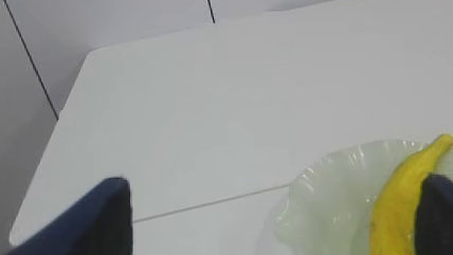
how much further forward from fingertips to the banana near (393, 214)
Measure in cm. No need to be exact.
roughly 30 cm
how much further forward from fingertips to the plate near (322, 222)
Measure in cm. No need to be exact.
roughly 34 cm
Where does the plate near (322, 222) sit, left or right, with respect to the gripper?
right
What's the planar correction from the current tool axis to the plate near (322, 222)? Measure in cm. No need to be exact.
right 6 cm, down 25 cm
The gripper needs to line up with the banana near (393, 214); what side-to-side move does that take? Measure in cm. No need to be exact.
right 12 cm
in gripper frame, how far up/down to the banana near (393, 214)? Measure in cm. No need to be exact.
down 22 cm
